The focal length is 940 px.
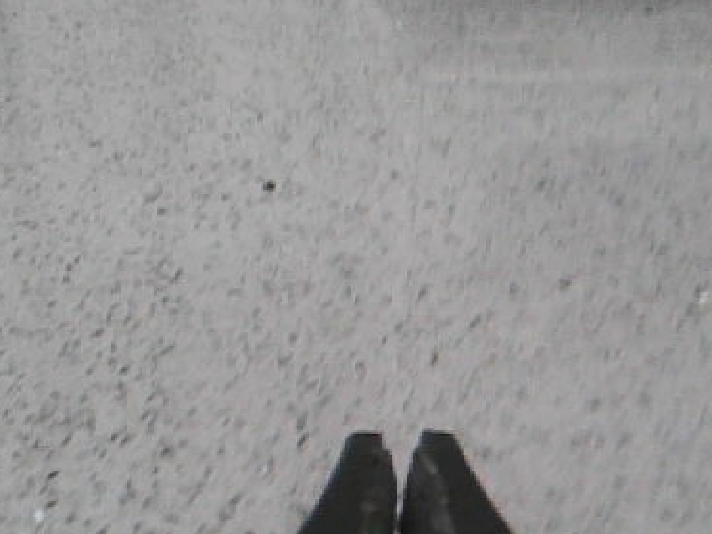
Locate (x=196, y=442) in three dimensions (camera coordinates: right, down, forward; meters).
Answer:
(-0.031, 0.034, 0.187)

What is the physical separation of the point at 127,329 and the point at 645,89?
201 millimetres

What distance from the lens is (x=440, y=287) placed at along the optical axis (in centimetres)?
22.9

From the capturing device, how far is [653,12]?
383mm

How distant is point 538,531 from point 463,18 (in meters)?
0.246

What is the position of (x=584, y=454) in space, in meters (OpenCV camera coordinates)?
(0.045, 0.037, 0.188)

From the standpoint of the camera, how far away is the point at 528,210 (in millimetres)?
259

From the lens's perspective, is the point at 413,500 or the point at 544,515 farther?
the point at 544,515

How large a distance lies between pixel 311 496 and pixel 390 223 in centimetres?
9.3

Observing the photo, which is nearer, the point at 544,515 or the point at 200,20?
the point at 544,515

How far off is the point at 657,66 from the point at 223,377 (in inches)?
8.57

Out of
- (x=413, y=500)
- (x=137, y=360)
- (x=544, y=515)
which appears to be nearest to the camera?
(x=413, y=500)

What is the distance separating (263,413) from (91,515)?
38 mm

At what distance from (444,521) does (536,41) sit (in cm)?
29.4

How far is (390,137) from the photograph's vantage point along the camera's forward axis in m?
0.290

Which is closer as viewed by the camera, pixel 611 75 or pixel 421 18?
pixel 611 75

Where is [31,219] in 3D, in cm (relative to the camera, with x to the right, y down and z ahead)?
(-8.2, -1.2, 24.6)

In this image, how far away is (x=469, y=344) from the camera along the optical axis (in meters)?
0.212

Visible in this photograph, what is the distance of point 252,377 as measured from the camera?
20.2 centimetres

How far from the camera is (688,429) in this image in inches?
7.62

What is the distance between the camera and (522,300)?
226 mm

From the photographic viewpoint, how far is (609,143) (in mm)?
291

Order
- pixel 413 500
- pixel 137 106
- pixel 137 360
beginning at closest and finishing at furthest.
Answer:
pixel 413 500 → pixel 137 360 → pixel 137 106
